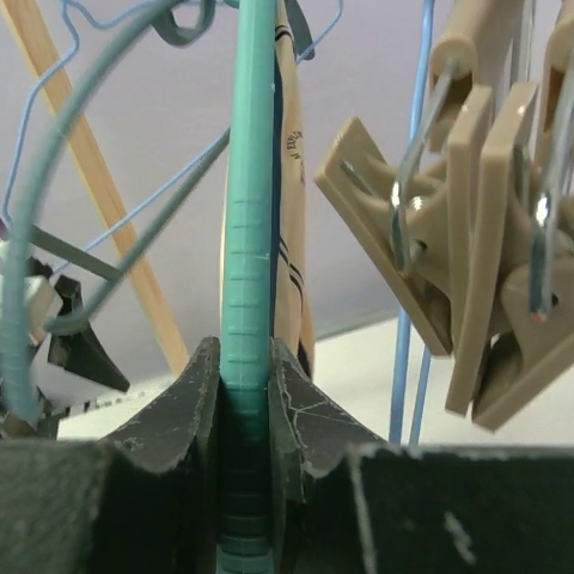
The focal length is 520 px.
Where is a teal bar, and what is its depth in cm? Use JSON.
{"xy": [244, 487], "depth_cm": 10.3}
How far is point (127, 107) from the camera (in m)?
0.57
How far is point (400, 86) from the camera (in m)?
0.62
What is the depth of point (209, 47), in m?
0.55
